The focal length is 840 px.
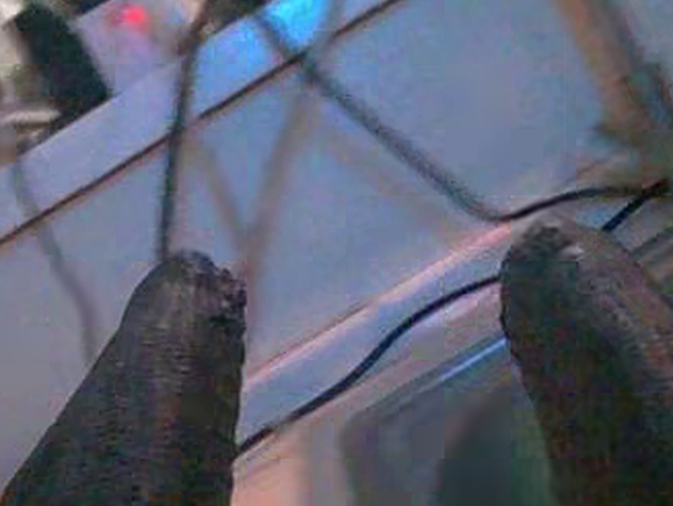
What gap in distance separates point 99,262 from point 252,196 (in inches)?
4.04

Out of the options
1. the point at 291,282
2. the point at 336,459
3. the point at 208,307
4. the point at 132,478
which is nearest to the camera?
the point at 132,478

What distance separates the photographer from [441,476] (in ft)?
1.323

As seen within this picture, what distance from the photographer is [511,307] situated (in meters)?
0.102

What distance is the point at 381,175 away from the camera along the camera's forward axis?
524 millimetres

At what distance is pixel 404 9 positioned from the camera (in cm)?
50.6

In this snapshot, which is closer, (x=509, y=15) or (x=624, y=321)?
(x=624, y=321)

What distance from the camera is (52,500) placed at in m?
0.063

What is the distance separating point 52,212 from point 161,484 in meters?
0.469

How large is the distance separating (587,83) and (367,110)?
137 mm

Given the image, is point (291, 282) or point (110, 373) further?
point (291, 282)

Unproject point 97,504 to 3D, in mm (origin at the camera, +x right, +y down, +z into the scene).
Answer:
(-18, 19, 62)

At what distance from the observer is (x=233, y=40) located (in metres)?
0.491

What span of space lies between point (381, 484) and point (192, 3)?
0.311 meters

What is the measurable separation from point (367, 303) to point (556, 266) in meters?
0.458

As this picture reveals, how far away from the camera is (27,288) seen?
1.690ft

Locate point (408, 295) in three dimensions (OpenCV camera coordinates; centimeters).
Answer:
(4.6, 2.8, 54.4)

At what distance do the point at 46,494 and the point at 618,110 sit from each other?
1.633 feet

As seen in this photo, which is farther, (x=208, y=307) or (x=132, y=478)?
(x=208, y=307)

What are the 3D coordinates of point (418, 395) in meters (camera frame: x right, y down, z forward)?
(0.046, 0.082, 0.476)

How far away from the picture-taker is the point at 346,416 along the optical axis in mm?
503

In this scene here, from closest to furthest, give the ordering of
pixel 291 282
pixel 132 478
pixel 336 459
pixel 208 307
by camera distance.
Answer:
1. pixel 132 478
2. pixel 208 307
3. pixel 336 459
4. pixel 291 282

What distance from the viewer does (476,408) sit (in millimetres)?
441
